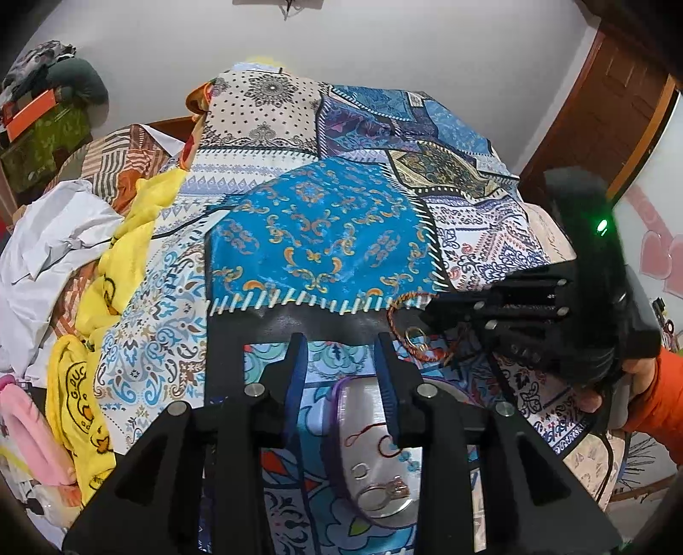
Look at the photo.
(1) What distance separates pixel (479, 396) from the camera? [metres] Number only.
Solution: 0.168
(2) What distance separates pixel (452, 109) from the camera? [metres] Number only.
Solution: 1.333
(3) What distance separates pixel (193, 381) from the camera? [metres] Number only.
Solution: 0.159
(4) What distance separates pixel (338, 58) from the camera? [metres] Number only.
Solution: 0.988
(5) What distance separates pixel (461, 217) from the camera? [metres] Number only.
Solution: 0.293
(6) What distance separates pixel (380, 357) from the camera? [metres] Number only.
Solution: 0.107
(7) How far back from the lens is pixel (199, 75)? [metres] Number only.
Solution: 0.863
